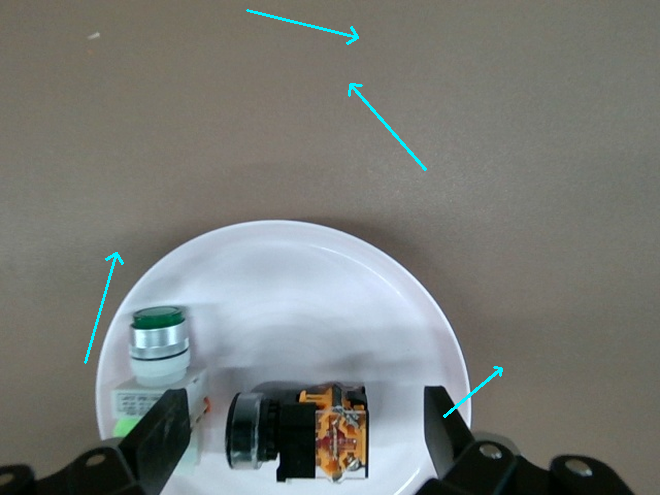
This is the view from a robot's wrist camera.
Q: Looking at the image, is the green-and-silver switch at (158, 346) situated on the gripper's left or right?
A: Looks like left.
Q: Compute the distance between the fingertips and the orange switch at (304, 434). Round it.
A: 4 cm from the fingertips.
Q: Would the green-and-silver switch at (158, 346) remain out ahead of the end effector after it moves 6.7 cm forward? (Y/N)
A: N
